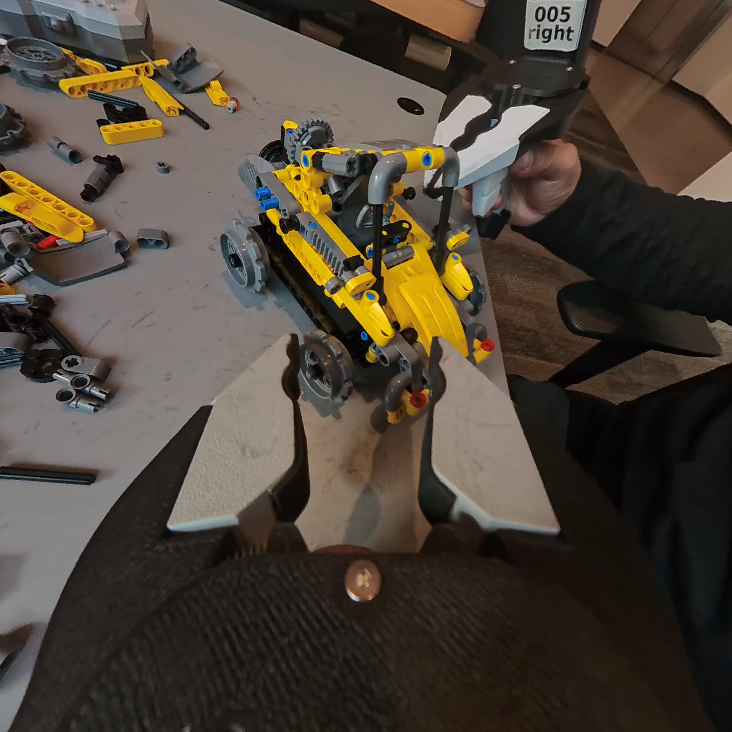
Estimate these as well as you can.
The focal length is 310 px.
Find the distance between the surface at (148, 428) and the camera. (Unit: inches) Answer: 5.6 inches
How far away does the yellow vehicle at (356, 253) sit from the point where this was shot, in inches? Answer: 6.0 inches
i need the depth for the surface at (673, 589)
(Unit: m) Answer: 0.199 meters
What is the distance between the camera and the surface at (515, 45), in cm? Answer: 75.0 centimeters
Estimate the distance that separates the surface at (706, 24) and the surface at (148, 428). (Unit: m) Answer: 6.643 meters
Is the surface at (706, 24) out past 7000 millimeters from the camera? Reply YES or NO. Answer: NO
